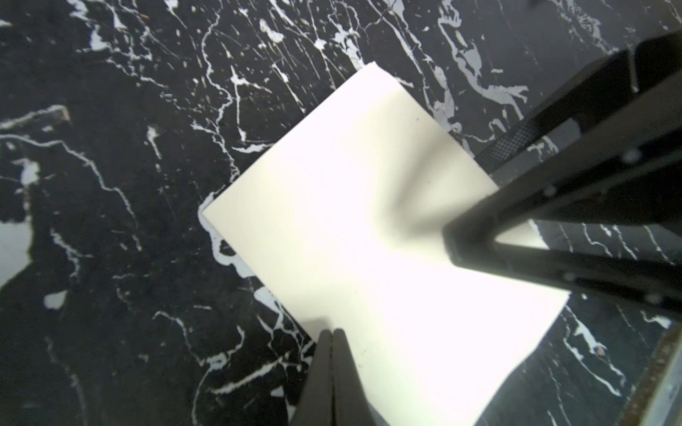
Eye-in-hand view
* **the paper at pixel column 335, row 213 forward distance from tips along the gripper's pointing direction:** 34 mm
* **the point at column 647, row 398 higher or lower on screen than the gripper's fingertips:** lower
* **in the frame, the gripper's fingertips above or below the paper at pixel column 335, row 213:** below
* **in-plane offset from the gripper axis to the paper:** 0 mm right / 36 mm up
